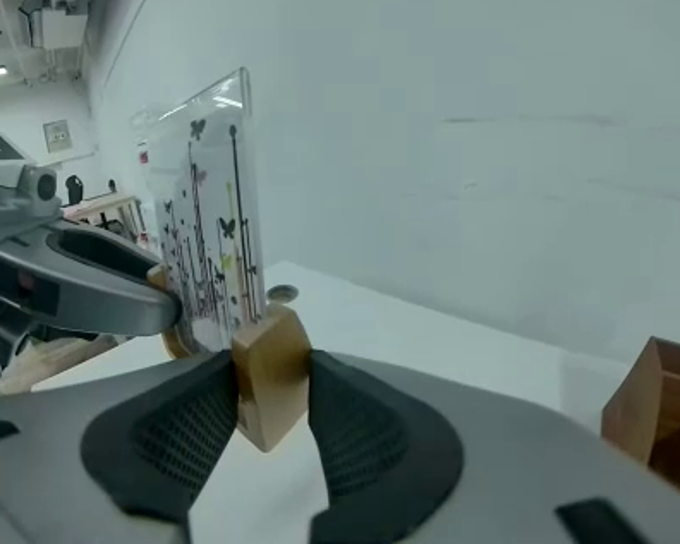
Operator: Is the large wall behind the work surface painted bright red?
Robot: No, the wall is a pale, whitish colour.
Operator: i need the depth for the surface at [114, 60]
Answer in a sentence.
Robot: Relative to the camera, the surface at [114, 60] sits at a depth of 130.7 centimeters.
Operator: Estimate depth: the spot at [210, 213]. Answer in a sentence.
Robot: The depth of the spot at [210, 213] is 9.3 centimeters.
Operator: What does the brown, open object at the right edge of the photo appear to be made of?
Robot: Wood
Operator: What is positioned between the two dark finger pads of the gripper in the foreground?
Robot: A light-brown, wood-like block
